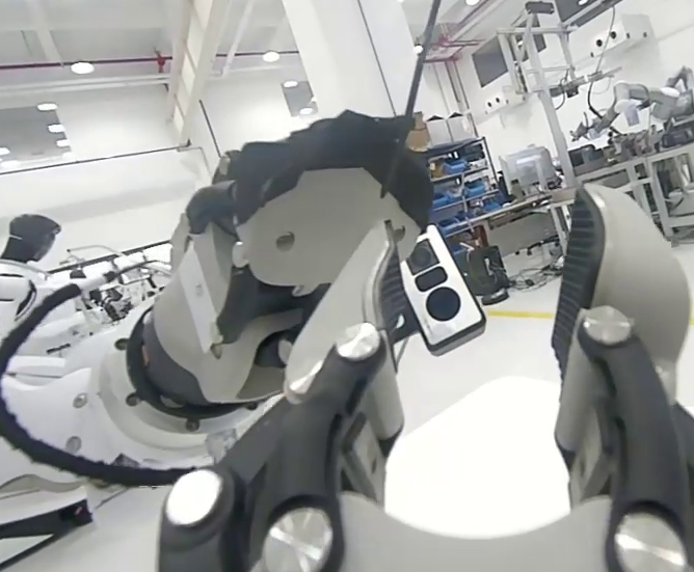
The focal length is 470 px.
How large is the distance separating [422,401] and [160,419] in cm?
246.4

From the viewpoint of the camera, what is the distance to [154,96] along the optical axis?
6.62 metres

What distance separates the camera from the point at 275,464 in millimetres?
79

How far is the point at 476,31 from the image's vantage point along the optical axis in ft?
18.27

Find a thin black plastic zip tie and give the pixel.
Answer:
[438, 1]

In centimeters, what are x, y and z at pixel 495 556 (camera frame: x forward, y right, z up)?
(5.9, 1.9, -3.3)

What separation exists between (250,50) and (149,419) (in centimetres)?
658.3

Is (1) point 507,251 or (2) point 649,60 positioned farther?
(2) point 649,60

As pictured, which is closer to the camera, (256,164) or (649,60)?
(256,164)

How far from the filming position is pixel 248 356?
17.5cm

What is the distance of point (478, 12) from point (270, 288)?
6566mm

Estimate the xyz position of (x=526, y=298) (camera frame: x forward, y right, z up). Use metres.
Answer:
(3.548, 1.441, -0.104)

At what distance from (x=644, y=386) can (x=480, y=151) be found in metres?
5.03

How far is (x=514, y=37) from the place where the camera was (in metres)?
3.85

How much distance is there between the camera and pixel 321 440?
0.08m

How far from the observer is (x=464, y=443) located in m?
0.62

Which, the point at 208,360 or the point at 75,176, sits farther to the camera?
the point at 75,176

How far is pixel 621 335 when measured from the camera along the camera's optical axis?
0.242 ft
